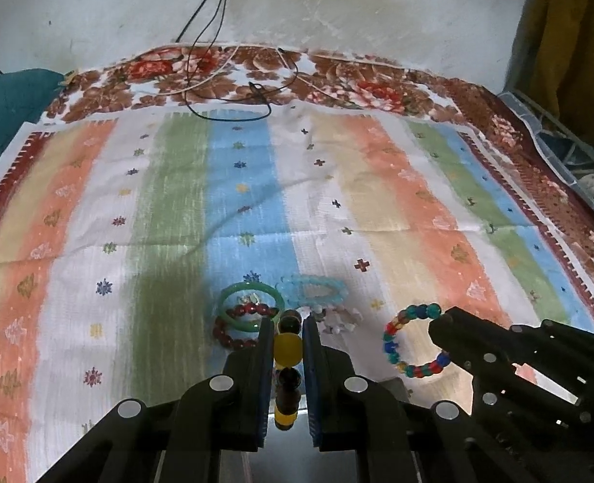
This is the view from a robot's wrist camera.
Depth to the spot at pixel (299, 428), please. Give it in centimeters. From the lens, the spot at pixel (299, 428) is about 23.7 cm away.
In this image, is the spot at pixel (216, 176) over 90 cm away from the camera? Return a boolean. False
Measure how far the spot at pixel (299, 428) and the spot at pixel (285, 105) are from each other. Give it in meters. In the real scene, the spot at pixel (299, 428) and the spot at pixel (285, 105) are separated by 0.659 m, point to point.
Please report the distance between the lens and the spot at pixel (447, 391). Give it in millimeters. The spot at pixel (447, 391) lies at roughly 275 mm from the camera.
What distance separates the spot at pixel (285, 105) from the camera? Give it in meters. From the viewpoint of this photo, the spot at pixel (285, 105) is 0.665 m away.
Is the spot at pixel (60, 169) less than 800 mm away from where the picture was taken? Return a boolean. True
